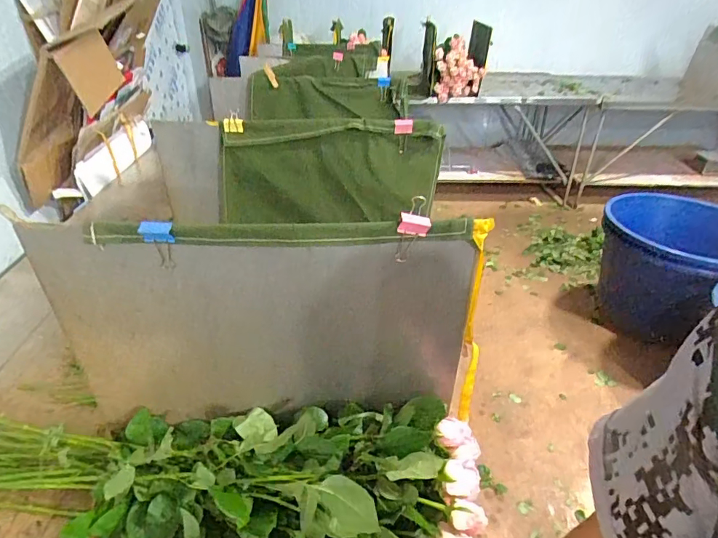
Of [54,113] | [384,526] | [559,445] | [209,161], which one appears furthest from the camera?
[559,445]

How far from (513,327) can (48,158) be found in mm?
1802

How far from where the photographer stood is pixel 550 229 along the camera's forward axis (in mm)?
2592

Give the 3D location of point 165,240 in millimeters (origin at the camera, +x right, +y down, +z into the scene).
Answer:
(-204, -30, 484)

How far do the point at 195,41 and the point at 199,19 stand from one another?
4.44 inches

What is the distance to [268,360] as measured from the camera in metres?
0.614

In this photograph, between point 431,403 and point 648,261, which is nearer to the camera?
point 431,403

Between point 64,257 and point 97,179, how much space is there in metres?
1.159

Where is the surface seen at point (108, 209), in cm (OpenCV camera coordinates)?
(-81.1, -19.2, 148.8)

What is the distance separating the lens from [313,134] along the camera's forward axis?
79.4 cm

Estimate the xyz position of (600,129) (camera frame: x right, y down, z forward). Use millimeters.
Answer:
(1347, -780, 2558)

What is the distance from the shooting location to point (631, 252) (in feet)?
5.893

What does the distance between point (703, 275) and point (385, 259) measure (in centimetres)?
169.6

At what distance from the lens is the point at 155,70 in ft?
7.233

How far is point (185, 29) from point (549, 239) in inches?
86.39

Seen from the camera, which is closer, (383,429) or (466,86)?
(383,429)

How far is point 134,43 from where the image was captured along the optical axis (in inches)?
63.23

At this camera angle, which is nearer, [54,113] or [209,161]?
[209,161]

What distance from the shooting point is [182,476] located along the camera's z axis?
0.578 meters

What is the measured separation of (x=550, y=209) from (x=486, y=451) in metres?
1.685

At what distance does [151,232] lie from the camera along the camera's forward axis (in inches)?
18.66

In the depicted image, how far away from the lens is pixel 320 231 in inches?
19.20

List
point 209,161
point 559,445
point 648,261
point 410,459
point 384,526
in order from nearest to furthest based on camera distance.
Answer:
point 384,526 → point 410,459 → point 209,161 → point 559,445 → point 648,261
